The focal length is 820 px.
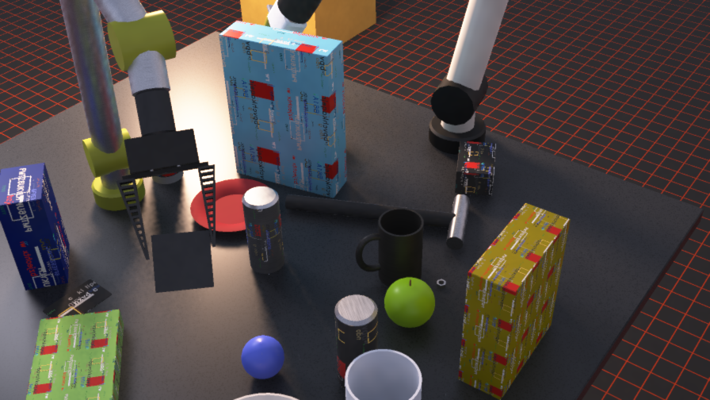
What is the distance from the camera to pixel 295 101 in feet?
4.320

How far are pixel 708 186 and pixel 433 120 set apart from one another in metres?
1.337

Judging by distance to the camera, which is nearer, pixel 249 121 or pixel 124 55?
pixel 124 55

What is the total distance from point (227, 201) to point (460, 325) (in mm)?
466

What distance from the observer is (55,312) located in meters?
1.203

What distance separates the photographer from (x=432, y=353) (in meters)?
1.130

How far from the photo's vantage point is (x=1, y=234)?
4.418ft

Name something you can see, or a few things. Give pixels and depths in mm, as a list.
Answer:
- tile [182, 261]: 1066 mm
- box [511, 299]: 956 mm
- card [78, 300]: 1222 mm

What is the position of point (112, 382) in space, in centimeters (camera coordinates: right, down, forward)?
(-31.1, 23.4, 105.7)

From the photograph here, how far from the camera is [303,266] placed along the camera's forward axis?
4.178ft

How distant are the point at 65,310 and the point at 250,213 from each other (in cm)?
30.9

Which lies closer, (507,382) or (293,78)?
(507,382)

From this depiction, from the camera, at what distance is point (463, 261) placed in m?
1.276

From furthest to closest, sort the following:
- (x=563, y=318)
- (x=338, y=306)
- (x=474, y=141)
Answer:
1. (x=474, y=141)
2. (x=563, y=318)
3. (x=338, y=306)

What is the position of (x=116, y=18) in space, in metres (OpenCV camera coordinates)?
(-0.306, -0.232, 1.056)

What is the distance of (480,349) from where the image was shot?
3.394 feet

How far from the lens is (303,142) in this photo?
136.1 centimetres

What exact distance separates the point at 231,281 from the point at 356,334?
0.312m
